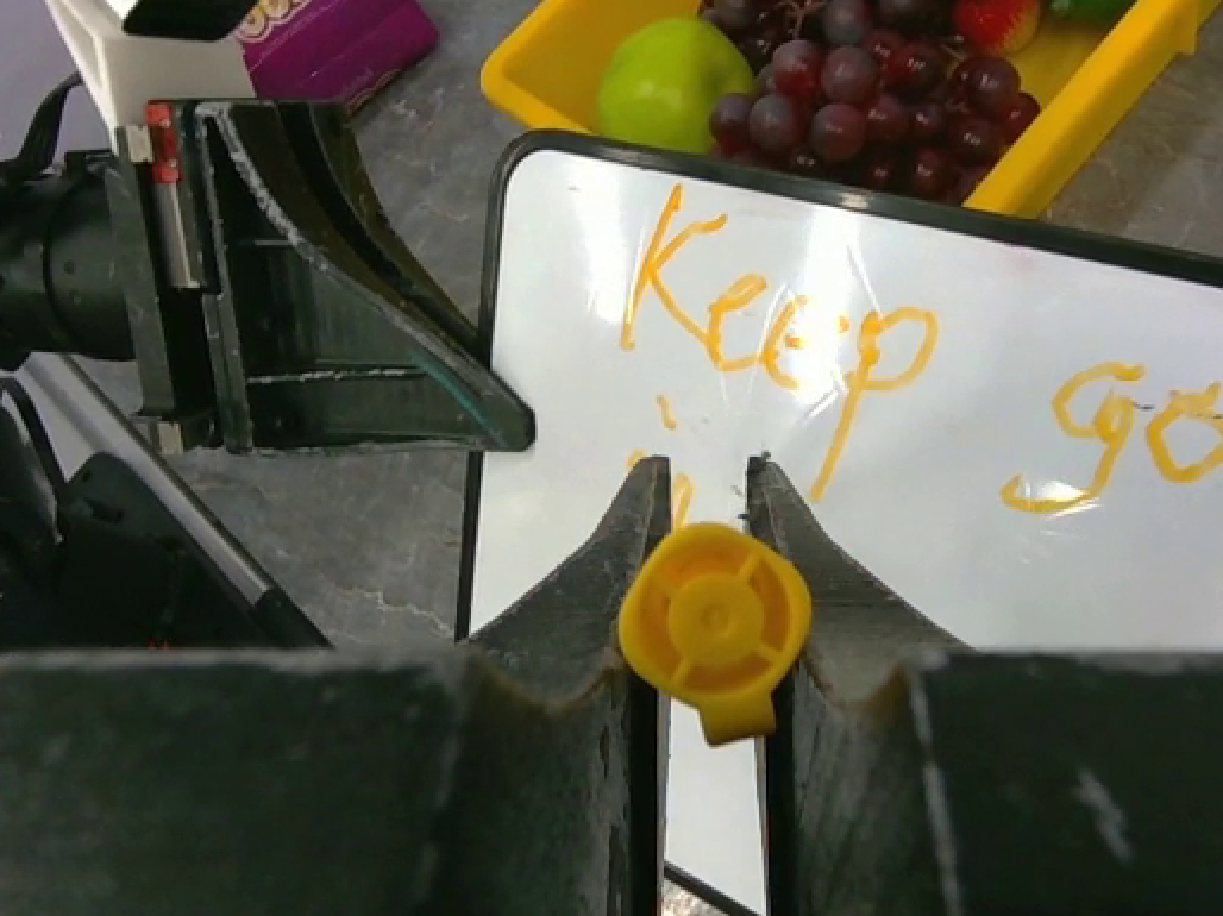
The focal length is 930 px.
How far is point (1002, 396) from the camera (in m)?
0.207
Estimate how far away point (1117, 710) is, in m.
0.033
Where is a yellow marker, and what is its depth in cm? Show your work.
Position in the image: (715, 619)
Endpoints: (681, 700), (760, 542)
Apparent size = sqrt((760 - 681)^2 + (700 - 542)^2) = 177 px
Physical size: about 1.5 cm
Distance = focal length * physical size / apparent size = 930 * 1.5 / 177 = 7.9 cm
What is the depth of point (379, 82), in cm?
53.6
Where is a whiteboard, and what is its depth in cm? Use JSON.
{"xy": [1090, 443], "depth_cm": 19.9}
